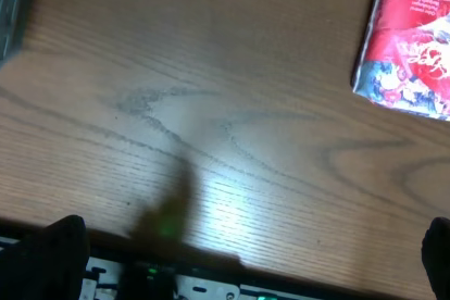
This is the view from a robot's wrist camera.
Is the gripper more to the left than the red packet at pixel (444,45) is? True or false?
Answer:
True
Along the gripper's pointing direction, how far is the fingertip plane from the red packet at pixel (444,45)?
Answer:
About 9.0 in
